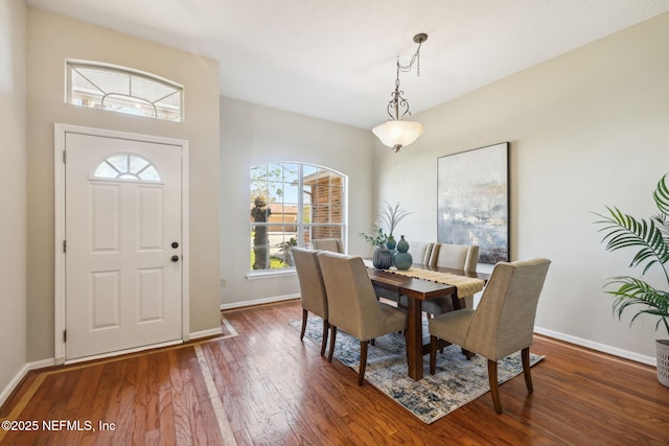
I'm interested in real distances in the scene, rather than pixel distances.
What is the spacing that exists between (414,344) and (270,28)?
2.98m

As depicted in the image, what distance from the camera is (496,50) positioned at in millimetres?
2947

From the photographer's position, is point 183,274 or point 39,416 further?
point 183,274

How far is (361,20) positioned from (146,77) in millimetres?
2149

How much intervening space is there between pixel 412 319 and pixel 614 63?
3.03 m

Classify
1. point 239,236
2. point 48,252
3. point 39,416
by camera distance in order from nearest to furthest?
point 39,416 → point 48,252 → point 239,236

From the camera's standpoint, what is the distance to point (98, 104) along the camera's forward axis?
2648mm

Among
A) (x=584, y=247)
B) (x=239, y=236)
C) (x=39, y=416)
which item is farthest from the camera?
(x=239, y=236)

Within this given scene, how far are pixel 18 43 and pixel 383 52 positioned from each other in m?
3.04

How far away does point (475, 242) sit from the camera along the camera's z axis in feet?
12.4

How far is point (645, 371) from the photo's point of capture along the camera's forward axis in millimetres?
2389

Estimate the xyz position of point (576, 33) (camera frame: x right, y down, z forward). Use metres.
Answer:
(2.25, -1.76, 2.69)

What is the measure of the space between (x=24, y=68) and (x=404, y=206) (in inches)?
180

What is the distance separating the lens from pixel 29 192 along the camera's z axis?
2.36m

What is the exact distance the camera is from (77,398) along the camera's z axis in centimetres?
202

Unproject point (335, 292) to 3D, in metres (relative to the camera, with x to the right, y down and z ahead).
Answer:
(0.00, 0.57, 2.37)

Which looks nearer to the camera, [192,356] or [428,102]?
[192,356]

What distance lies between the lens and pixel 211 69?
3.14 metres

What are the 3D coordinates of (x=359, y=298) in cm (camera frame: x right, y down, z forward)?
(18, 56, 214)

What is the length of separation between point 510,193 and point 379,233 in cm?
178

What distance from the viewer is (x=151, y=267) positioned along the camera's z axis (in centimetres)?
282

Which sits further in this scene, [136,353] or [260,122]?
[260,122]

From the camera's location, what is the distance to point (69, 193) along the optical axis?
8.21ft
